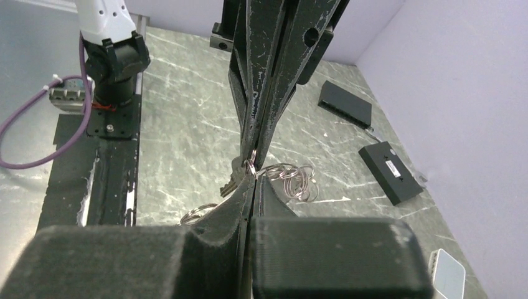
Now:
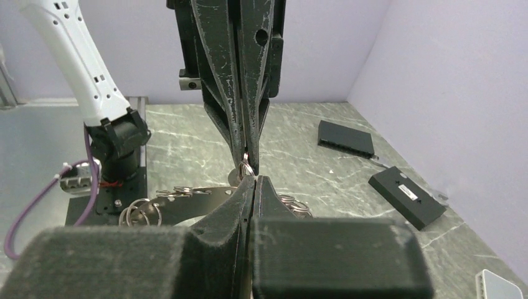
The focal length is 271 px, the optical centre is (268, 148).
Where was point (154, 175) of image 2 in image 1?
[149, 106]
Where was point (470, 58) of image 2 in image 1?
[494, 48]
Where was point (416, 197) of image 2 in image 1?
[399, 175]
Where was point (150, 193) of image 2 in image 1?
[144, 123]
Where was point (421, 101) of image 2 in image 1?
[430, 82]
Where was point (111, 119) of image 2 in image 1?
[113, 41]
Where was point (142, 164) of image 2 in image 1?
[138, 92]
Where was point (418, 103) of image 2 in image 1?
[427, 83]
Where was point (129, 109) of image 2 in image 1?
[134, 33]
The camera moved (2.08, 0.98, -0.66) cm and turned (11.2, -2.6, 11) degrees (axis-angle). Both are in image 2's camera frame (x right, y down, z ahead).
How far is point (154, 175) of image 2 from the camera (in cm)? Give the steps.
In image 1: (149, 106)
Lens distortion: small
With the camera's turn undone = (149, 106) rotated by (-11.2, 2.6, -11) degrees = (163, 181)
Shift in x = 163 - 154 = 9 px, too small to triangulate
Depth by eye ~ 57.0 cm
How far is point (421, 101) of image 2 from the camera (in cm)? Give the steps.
In image 1: (430, 82)
Lens distortion: small
With the camera's turn undone = (430, 82) rotated by (-11.2, 2.6, -11) degrees = (430, 105)
Shift in x = 430 - 421 = 9 px, too small to triangulate
Depth by eye ~ 75.2 cm
